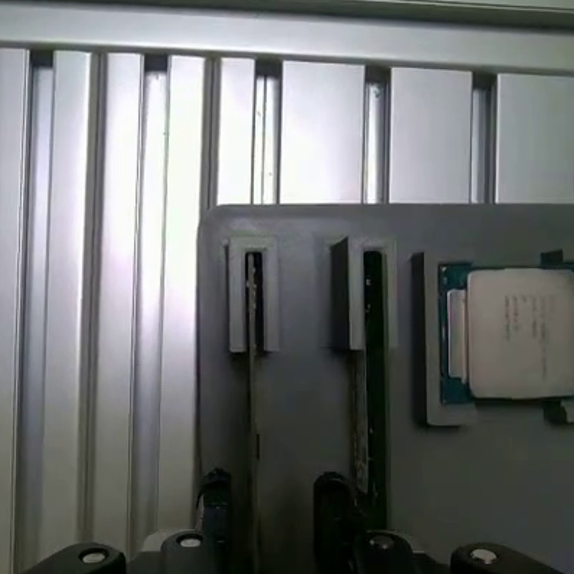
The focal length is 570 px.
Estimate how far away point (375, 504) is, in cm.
17.4
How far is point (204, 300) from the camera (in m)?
0.196
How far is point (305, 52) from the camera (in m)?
0.204
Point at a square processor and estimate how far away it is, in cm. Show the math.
Location: (518, 325)
Opposite edges: (517, 268), (519, 400)
Apparent span = √((519 - 517)² + (400 - 268)²) = 132 px
True span ≈ 4.3 cm
Distance from the camera = focal length · true span / apparent span = 570 · 4.3 / 132 = 18.6 cm
